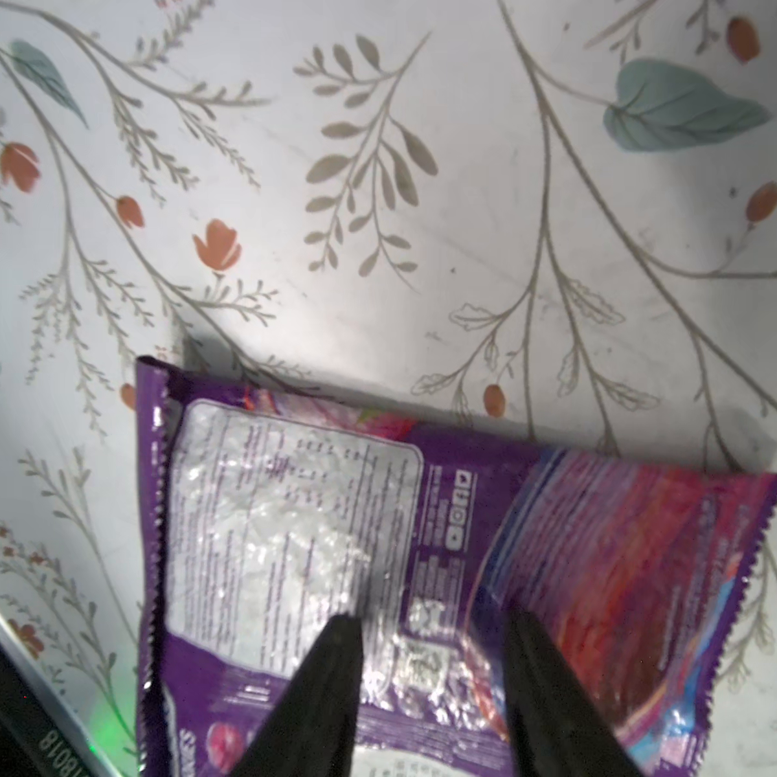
<question>Is the pointing axis of your fingers within 5 centimeters of the purple candy bag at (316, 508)?</question>
<answer>yes</answer>
<question>Please tell me the depth of the purple candy bag as seen from the camera.</question>
<answer>10.4 centimeters</answer>
